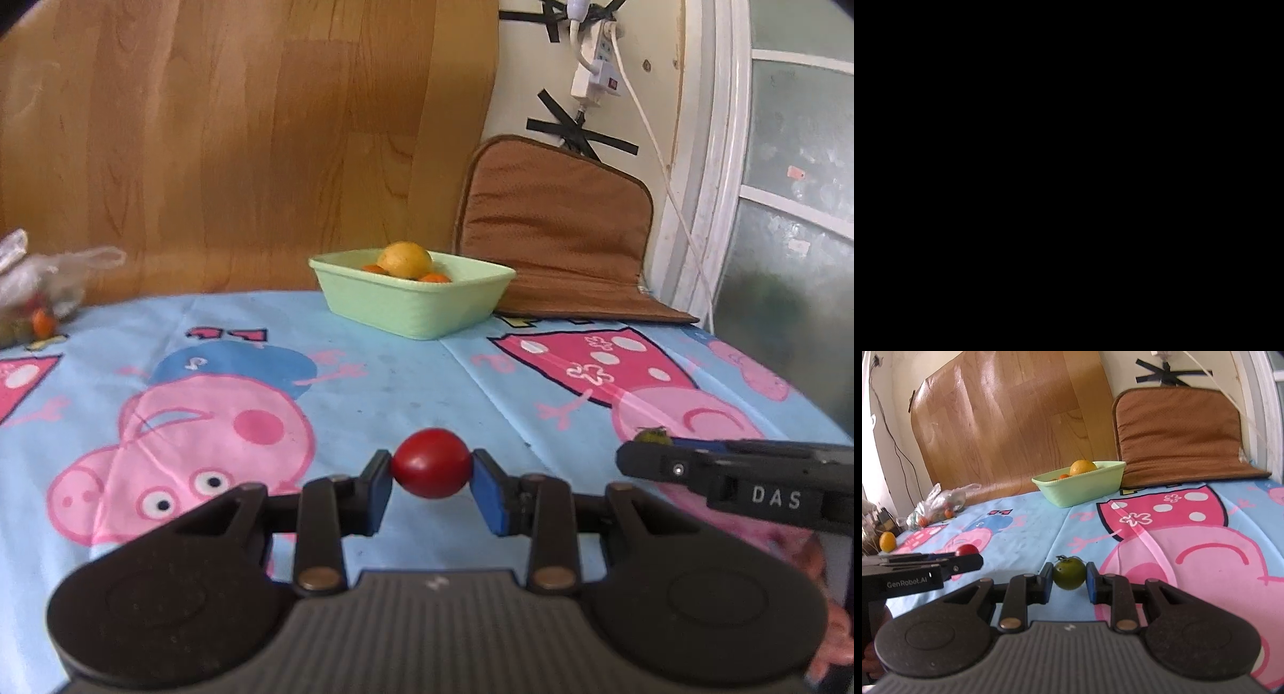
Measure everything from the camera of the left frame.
Operator: The small red tomato at (431, 462) width, in inches? A rough figure will do.
Robot: 1 inch
Operator: What distance separates the yellow-orange fruit at (404, 257) from the camera?
(1) 4 inches
(2) 17 inches
(3) 8 inches
(4) 2 inches
Robot: 2
Operator: Of the pale green bowl at (417, 313) and the small red tomato at (431, 462), which has the smaller depth?
(1) the pale green bowl
(2) the small red tomato
Robot: 2
